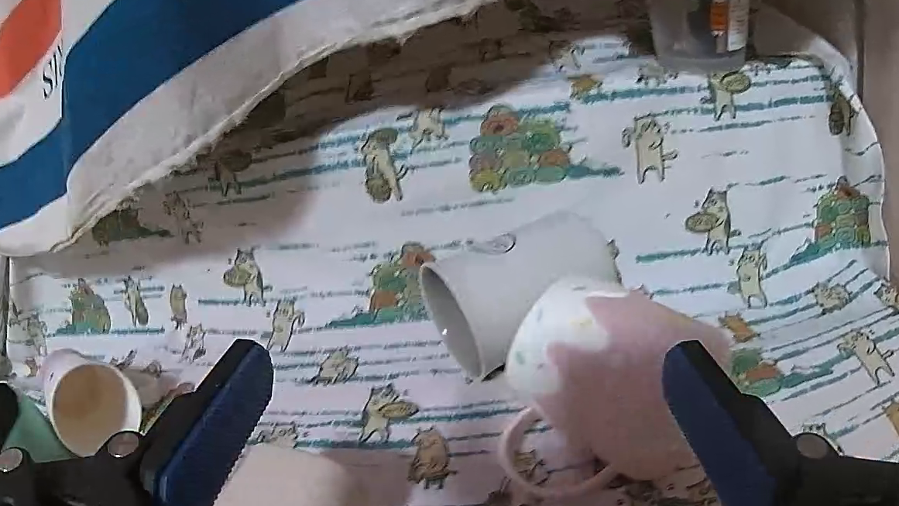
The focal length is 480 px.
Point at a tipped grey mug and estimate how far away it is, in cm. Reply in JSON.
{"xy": [508, 296], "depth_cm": 26.8}
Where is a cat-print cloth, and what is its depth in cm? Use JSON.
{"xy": [740, 149], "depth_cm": 32.2}
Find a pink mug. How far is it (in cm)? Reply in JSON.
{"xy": [612, 385], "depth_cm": 18.6}
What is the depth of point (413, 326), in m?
0.361
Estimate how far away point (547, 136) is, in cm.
33.3
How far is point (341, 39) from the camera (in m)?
0.285
